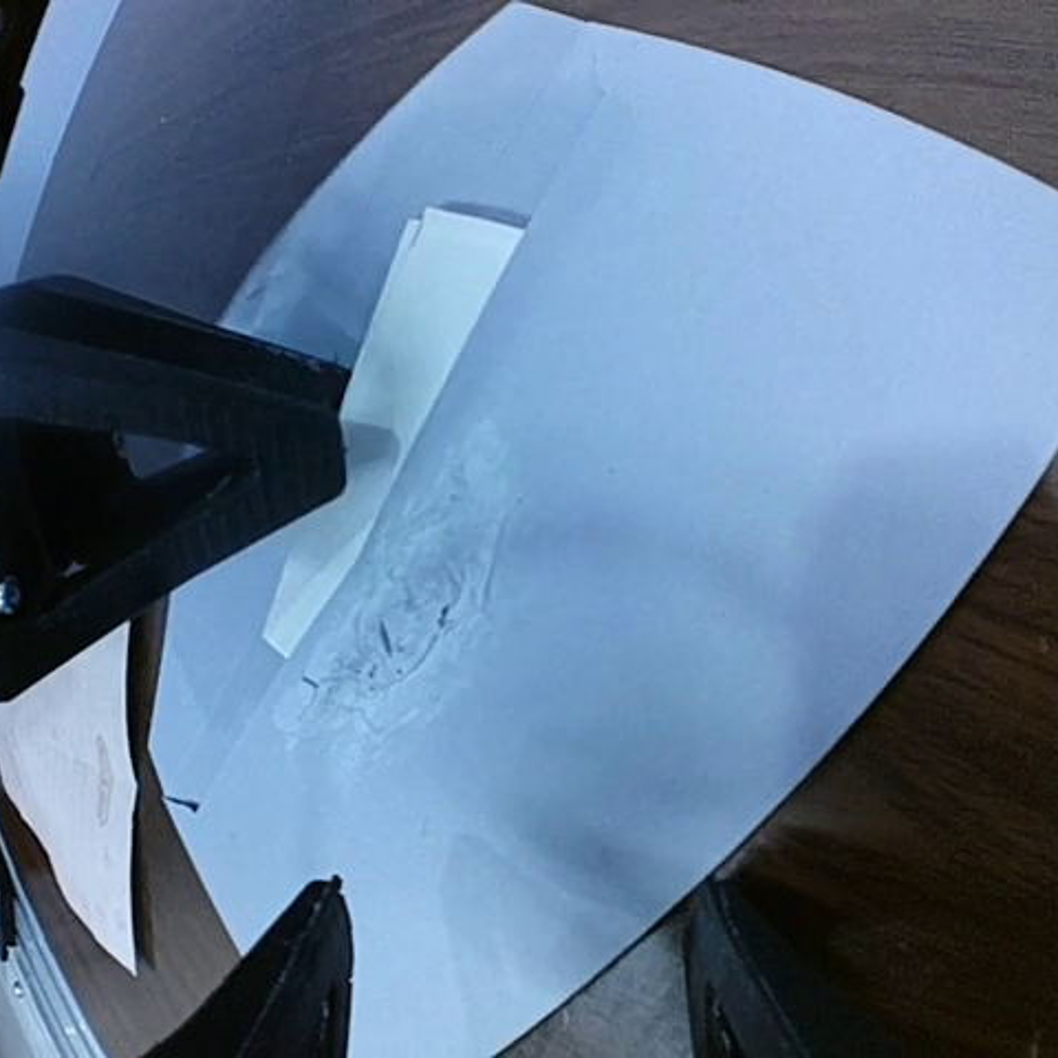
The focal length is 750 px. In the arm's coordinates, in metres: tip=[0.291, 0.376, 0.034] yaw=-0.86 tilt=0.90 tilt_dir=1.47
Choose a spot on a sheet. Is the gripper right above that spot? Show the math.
Sheet: at (792, 340)
Going straight down, the gripper lands at: (595, 894)
Gap right in the picture: about 0.037 m
Gap up in the picture: about 0.079 m
Picture right, in the arm's axes = (cos(yaw), sin(yaw)) = (cos(-0.86), sin(-0.86)) = (0.652, -0.758)
Picture up, in the arm's axes = (-sin(yaw), cos(yaw)) = (0.758, 0.652)
Move = gap right * picture right + gap up * picture up = 0.037 * (0.652, -0.758) + 0.079 * (0.758, 0.652) = (0.084, 0.023) m
Goal = tip + move = (0.291, 0.376) + (0.084, 0.023) = (0.375, 0.399) m
Length of the move = sqrt(0.084^2 + 0.023^2) = 0.087 m
Lined up (within 0.02 m)? 0.087 >= 0.02, so no
